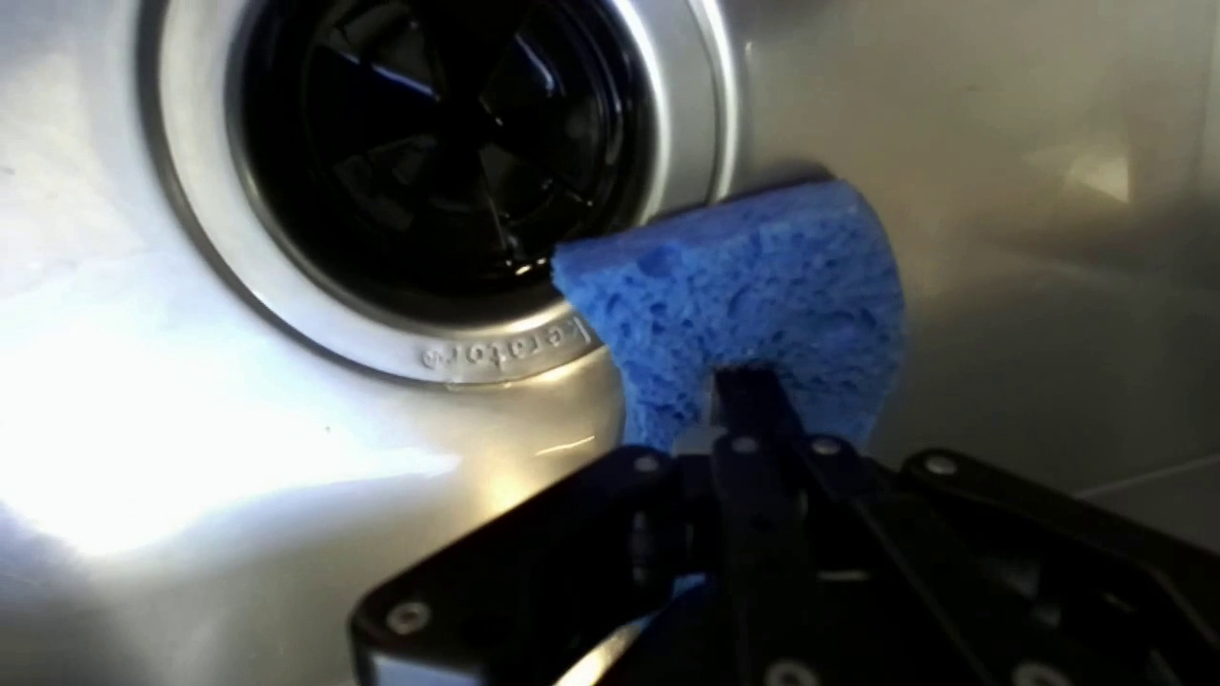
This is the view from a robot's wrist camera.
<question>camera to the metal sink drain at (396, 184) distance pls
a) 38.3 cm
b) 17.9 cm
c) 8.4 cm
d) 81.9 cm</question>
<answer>b)</answer>
